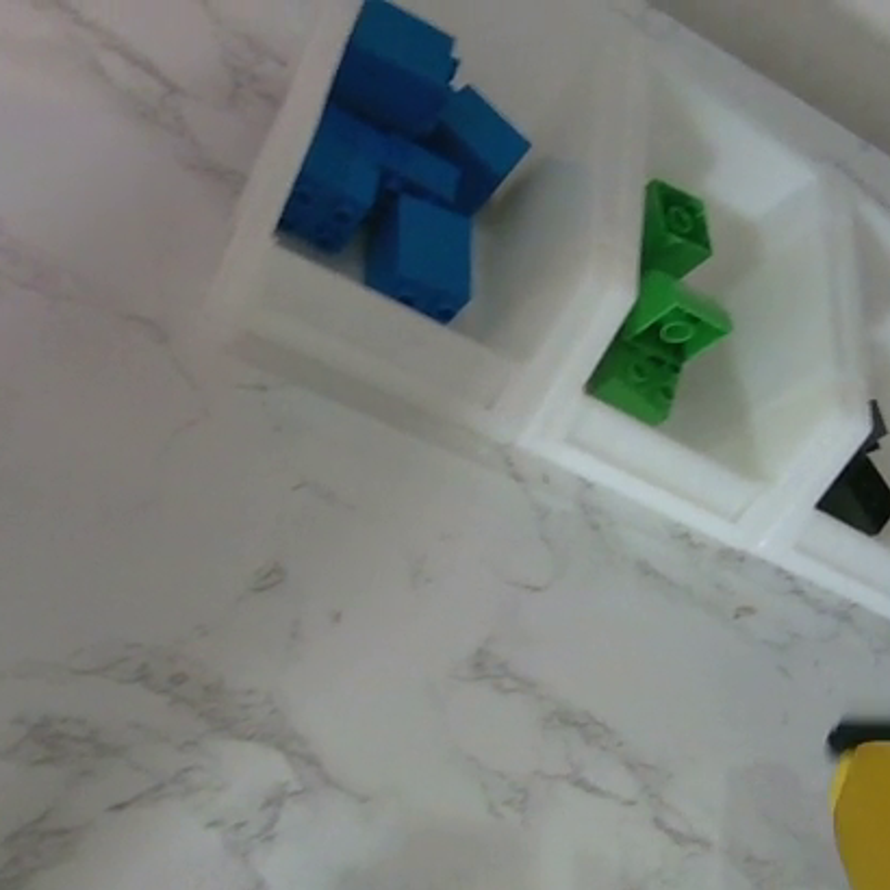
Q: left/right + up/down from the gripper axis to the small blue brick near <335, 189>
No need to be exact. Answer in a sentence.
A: Correction is 3 cm left and 2 cm up.
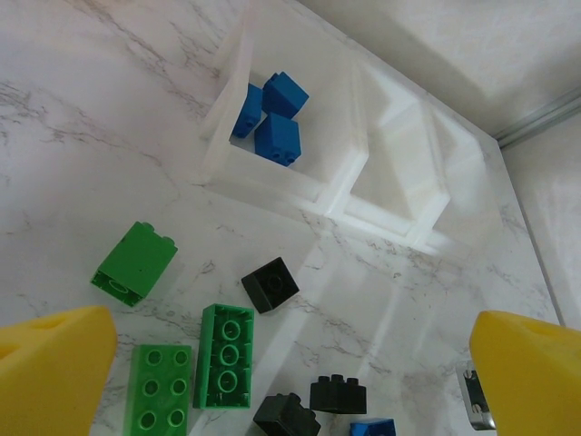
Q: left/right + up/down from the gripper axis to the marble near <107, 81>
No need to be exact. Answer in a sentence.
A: Correction is 15 cm left and 3 cm up.
